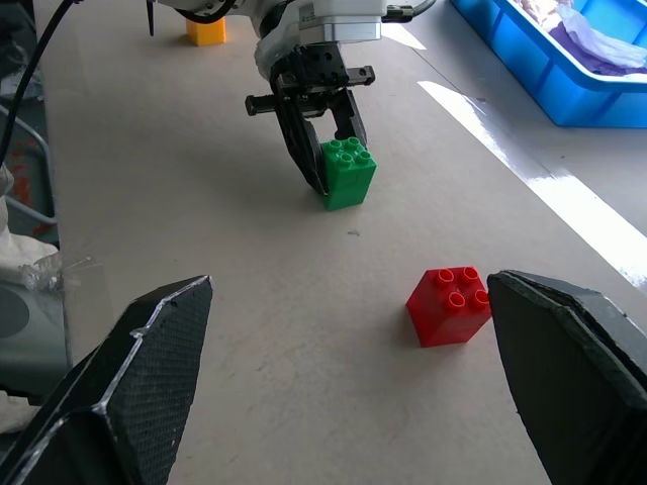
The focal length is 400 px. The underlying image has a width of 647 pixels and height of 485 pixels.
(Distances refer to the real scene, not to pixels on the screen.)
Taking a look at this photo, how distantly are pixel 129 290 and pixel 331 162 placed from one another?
14.3 centimetres

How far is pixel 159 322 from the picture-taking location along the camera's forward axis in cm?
7.2

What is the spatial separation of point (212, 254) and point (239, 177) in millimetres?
70

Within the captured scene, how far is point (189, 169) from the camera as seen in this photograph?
28.6cm

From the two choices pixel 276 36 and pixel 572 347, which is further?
pixel 276 36

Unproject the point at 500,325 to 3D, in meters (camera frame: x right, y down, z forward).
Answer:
(0.042, 0.019, 0.092)

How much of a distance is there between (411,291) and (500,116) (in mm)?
240

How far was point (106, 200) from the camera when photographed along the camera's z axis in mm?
259

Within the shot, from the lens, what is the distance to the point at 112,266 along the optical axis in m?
0.229

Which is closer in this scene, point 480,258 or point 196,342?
point 196,342

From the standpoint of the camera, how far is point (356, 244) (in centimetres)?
26.3

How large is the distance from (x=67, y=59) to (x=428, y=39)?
0.384m

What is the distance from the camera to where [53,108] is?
1.020 ft

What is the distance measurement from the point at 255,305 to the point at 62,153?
0.188 meters

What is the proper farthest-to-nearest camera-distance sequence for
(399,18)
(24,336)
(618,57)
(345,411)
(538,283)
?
1. (618,57)
2. (24,336)
3. (399,18)
4. (345,411)
5. (538,283)

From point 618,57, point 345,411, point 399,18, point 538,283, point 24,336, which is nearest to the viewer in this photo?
point 538,283

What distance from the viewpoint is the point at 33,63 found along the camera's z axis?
31.9 cm

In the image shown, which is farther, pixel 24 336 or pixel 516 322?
pixel 24 336

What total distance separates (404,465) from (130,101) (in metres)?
0.330

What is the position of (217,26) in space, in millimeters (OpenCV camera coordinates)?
(-102, -218, 392)

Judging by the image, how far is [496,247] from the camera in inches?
10.93

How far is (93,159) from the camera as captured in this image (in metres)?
0.281

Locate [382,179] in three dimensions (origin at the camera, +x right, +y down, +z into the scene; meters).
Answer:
(0.048, -0.050, 0.305)
